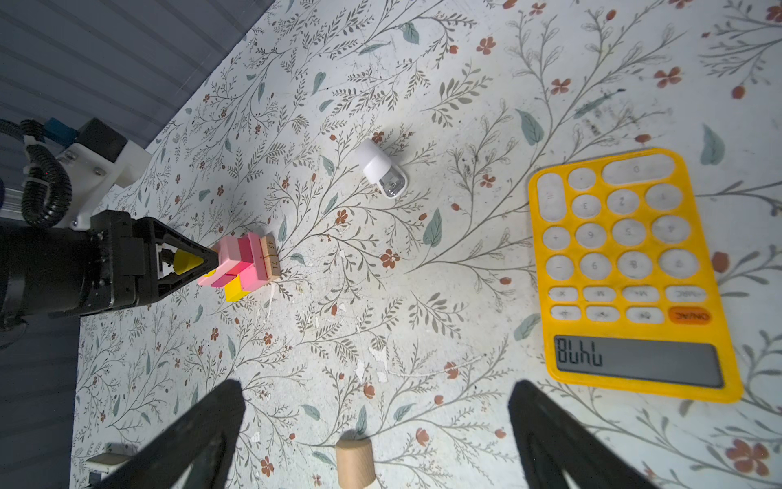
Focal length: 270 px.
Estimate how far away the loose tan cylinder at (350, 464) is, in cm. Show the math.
True span ~ 3.2 cm
Edge pixels: (337, 465), (374, 463)
Span in pixels = sqrt((374 - 337)**2 + (465 - 463)**2) = 37 px
Distance = focal length * true span / span in pixels = 270 * 3.2 / 37 = 23.4 cm
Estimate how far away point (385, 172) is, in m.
0.241
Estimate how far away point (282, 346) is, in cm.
31.4
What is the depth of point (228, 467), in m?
0.086
